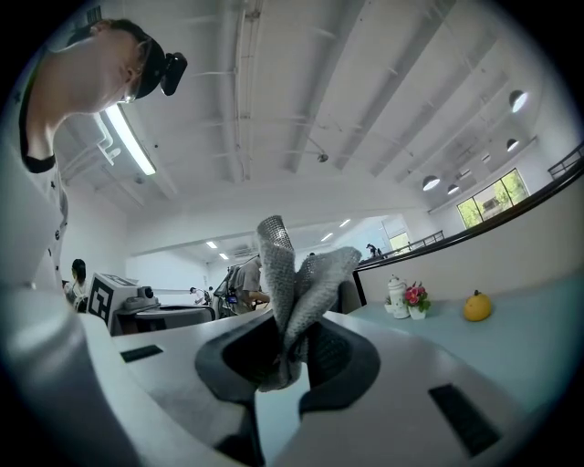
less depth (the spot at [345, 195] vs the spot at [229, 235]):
spot at [229, 235]
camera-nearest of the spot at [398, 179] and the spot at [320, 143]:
spot at [320, 143]
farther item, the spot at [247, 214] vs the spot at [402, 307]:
spot at [247, 214]
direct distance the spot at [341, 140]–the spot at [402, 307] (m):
3.44
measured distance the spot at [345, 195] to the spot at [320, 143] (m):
1.41
